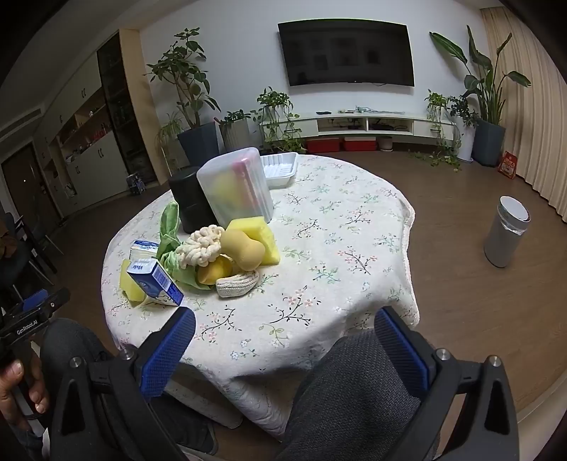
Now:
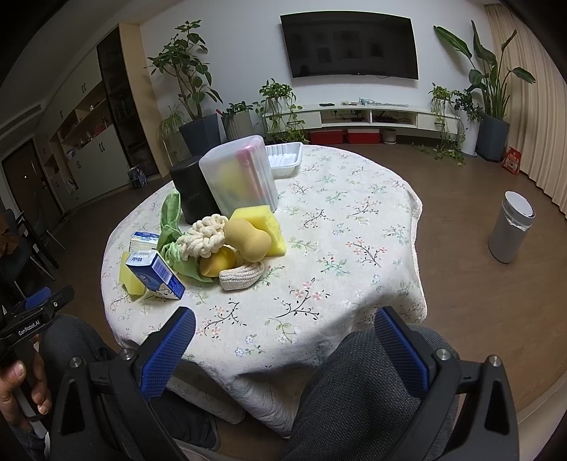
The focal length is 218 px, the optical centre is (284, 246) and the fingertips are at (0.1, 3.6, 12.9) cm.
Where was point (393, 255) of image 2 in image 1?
[384, 263]
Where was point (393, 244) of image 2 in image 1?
[384, 253]
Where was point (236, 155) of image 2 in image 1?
[232, 167]
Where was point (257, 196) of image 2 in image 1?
[253, 207]
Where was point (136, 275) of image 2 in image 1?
[137, 282]
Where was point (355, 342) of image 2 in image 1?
[344, 345]
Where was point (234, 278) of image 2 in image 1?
[230, 286]
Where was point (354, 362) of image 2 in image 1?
[342, 365]
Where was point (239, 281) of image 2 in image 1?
[235, 289]
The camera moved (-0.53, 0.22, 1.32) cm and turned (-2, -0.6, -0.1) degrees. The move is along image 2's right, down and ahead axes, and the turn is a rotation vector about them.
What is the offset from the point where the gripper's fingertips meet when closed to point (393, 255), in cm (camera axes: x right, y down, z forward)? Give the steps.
In image 1: (384, 263)
Lens distortion: small
Corrected for the turn = (384, 263) rotated by (2, 0.6, 0.1) degrees = (387, 256)
Disparity in x = 387 - 393 = -6 px, too small to triangulate
Estimated depth ≈ 26.0 cm
Right of the camera ≈ 14.4 cm
Down from the camera ≈ 1.2 cm
From the fingertips = (right, down, depth) - fingertips = (14.4, 1.2, 26.0) - (0.1, 3.6, 12.9) = (14.3, -2.4, 13.1) cm
Between the fingers? no
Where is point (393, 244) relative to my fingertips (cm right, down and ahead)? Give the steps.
In image 1: (384, 253)
Lens distortion: small
Corrected for the turn = (384, 253) rotated by (2, 0.6, 0.1) degrees = (387, 246)
Disparity in x = 387 - 393 = -6 px, too small to triangulate
Estimated depth ≈ 27.2 cm
Right of the camera ≈ 15.0 cm
Down from the camera ≈ -0.2 cm
From the fingertips = (right, down, depth) - fingertips = (15.0, -0.2, 27.2) - (0.1, 3.6, 12.9) = (14.9, -3.8, 14.3) cm
Between the fingers? no
